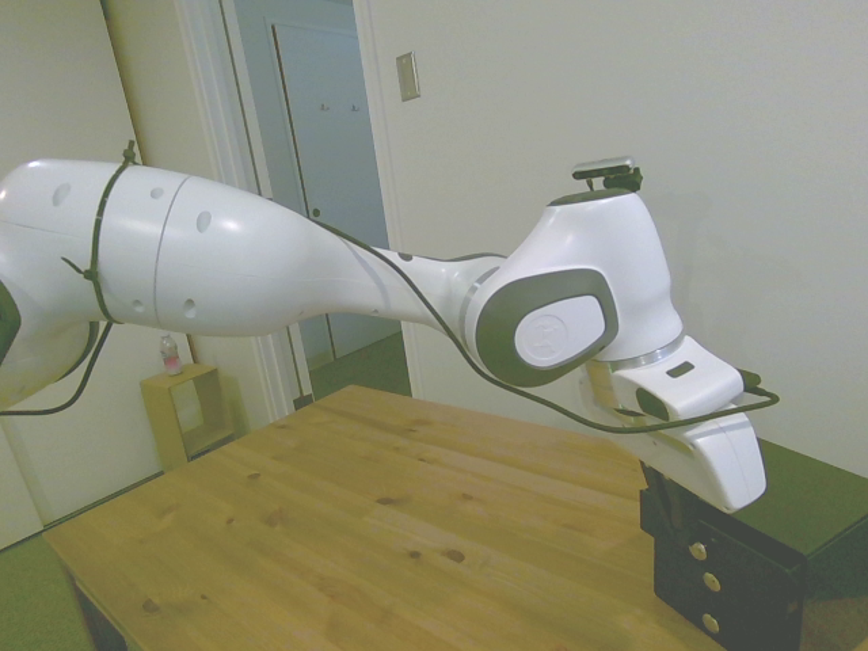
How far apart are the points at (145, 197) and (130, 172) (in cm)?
2.5
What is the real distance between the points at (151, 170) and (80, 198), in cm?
4.7
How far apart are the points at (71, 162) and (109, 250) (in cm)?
7.0
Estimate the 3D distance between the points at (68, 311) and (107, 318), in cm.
2.2
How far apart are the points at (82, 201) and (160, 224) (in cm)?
4.6
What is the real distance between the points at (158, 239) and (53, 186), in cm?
6.8
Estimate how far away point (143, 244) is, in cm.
32.0
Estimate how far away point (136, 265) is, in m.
0.321
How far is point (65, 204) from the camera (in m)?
0.315
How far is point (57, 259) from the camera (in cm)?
31.6
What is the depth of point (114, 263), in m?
0.319
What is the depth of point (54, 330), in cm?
34.7
